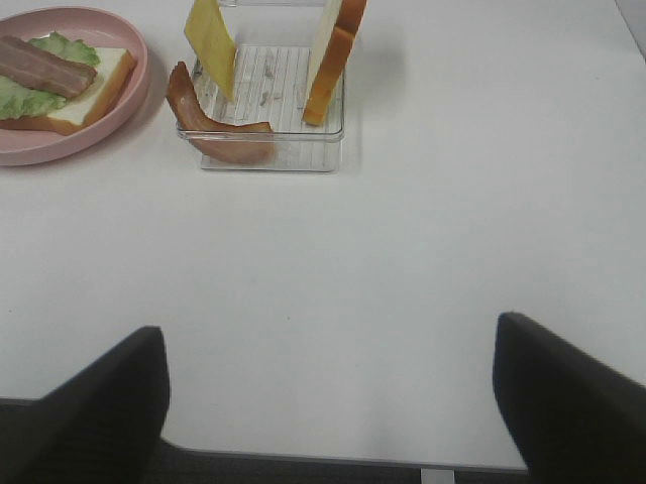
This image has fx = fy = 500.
The distance separating the cheese near column 205, row 30 from the fingertips is 40.4cm.
The straight-line distance between the gripper tips and the lettuce near column 21, row 101 is 43.6cm.
The axial distance from the jaws to the top bread slice near column 341, row 17 is 30.2cm.
Measured sideways from the fingers, the position of the top bread slice near column 341, row 17 is 2.0cm to the right.
